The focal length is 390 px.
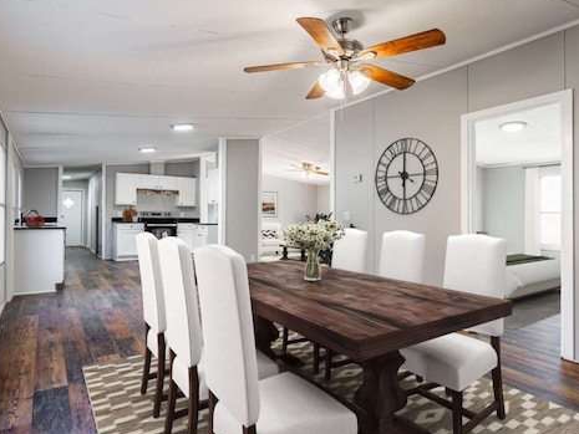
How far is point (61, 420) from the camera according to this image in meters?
2.11

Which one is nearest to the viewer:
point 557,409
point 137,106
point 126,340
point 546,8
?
point 557,409

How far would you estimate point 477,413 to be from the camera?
6.90 feet

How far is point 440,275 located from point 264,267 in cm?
185

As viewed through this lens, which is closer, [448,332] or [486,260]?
[448,332]

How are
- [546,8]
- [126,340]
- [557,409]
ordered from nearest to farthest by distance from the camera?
[557,409] → [546,8] → [126,340]

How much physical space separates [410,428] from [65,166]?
33.6ft

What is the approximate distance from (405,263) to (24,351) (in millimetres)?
3125

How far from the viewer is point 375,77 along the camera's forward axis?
2.68 metres

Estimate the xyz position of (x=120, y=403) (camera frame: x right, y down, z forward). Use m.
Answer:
(-1.00, 1.11, 2.30)

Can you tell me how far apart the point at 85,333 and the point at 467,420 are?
328 cm

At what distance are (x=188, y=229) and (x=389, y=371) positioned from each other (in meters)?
8.09

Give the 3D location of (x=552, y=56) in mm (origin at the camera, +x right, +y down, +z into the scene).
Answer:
(1980, -1211, 2943)

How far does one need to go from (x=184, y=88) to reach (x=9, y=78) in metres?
1.51

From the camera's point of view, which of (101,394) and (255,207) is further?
(255,207)

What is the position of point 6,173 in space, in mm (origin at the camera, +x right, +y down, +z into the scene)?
(-3594, -555, 4932)

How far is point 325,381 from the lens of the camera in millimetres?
2615

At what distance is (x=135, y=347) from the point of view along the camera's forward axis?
3.29 metres

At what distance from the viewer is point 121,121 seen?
511cm

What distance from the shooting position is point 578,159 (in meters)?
2.83

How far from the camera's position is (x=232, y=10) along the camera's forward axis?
2453 mm

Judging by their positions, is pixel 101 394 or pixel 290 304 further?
pixel 101 394

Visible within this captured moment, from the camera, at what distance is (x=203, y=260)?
1.41 metres
